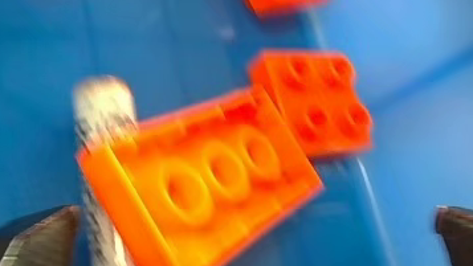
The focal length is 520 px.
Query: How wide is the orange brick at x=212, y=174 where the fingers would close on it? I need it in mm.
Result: 33 millimetres.
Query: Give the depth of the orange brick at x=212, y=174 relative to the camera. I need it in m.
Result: 0.115 metres.
